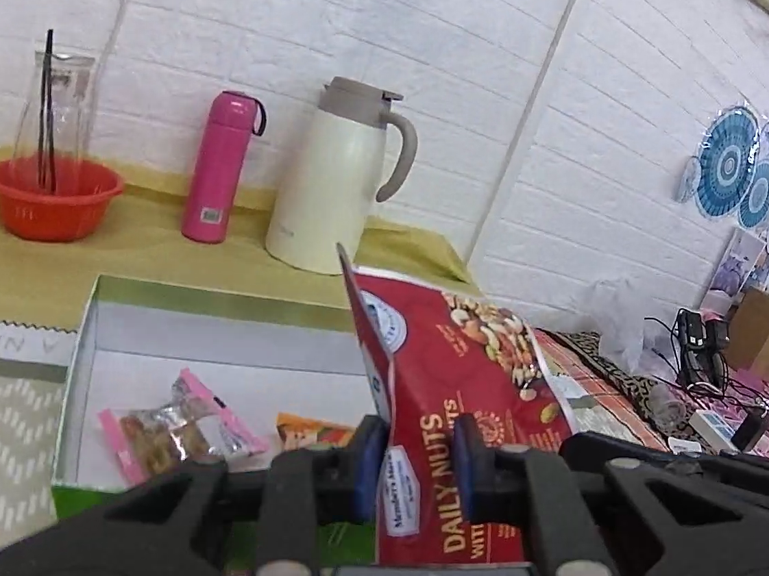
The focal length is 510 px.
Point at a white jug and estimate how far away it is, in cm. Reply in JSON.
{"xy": [326, 197], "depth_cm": 64.9}
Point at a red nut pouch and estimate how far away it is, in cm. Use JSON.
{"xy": [441, 355], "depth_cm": 16.9}
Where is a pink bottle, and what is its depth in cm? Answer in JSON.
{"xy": [232, 120], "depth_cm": 58.3}
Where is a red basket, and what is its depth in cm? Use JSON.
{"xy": [33, 216], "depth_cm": 42.4}
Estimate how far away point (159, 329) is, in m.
0.37
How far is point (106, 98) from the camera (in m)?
0.55
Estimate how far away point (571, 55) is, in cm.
82.7
